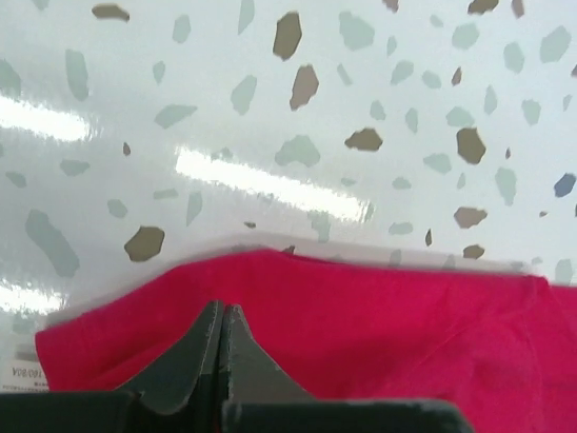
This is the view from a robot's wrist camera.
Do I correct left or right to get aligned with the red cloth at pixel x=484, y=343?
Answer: Going by the photo, right.
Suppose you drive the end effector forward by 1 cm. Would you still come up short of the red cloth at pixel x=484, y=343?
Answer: yes
